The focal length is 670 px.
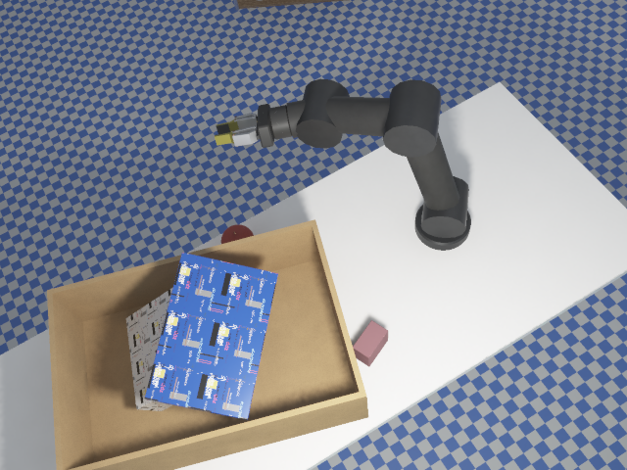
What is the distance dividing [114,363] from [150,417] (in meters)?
0.159

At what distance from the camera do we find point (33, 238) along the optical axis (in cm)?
259.4

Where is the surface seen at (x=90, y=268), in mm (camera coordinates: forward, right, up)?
(2506, -840, -127)

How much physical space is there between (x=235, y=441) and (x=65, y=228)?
158.5cm

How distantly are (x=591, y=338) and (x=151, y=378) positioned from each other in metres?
1.537

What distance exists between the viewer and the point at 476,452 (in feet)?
6.796

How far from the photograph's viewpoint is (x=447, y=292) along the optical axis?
60.23 inches

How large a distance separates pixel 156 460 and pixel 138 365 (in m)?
0.221

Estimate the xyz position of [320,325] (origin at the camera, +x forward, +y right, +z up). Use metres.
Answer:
(1.516, 0.016, -0.205)

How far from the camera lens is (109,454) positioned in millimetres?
1420

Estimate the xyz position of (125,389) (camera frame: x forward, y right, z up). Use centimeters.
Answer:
(148.6, -41.9, -34.4)

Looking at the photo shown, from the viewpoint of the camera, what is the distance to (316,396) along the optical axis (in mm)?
1440

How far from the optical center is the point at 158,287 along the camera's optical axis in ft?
4.989

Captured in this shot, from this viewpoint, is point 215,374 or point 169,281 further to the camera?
point 169,281

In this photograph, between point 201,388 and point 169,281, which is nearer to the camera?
point 201,388

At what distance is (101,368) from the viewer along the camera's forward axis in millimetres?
1514

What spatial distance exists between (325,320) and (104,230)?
4.492 ft

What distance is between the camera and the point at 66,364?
140.1 cm

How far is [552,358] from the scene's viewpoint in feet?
7.180

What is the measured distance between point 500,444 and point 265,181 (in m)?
1.265
